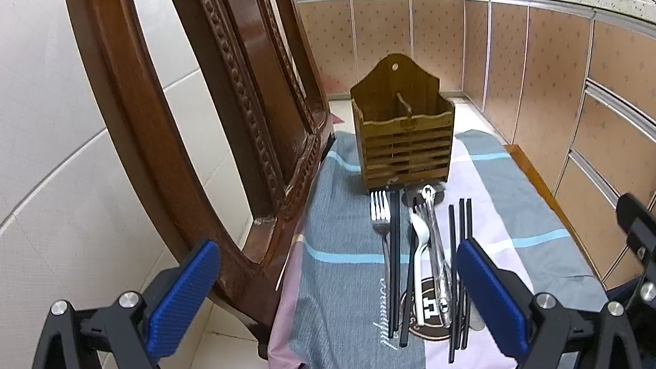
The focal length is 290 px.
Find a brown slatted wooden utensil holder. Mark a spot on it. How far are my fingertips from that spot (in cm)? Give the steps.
Where the fingertips would meet: pixel (336, 233), depth: about 13.1 cm
Brown slatted wooden utensil holder: pixel (403, 118), depth: about 38.8 cm
Forward = object depth - fingertip depth = 38.8 - 13.1 = 25.7 cm
Right of the fingertips: about 9.1 cm
Down from the fingertips: about -8.9 cm
Total distance = sqrt(forward^2 + right^2 + down^2) = sqrt(25.7^2 + 9.1^2 + (-8.9)^2) = 28.7 cm
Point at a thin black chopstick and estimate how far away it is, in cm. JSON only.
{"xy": [452, 224], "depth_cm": 36.7}
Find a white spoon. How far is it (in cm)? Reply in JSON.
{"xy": [421, 229], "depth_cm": 34.6}
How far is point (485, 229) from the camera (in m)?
0.349
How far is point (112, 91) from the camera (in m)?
0.121
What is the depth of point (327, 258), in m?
0.353
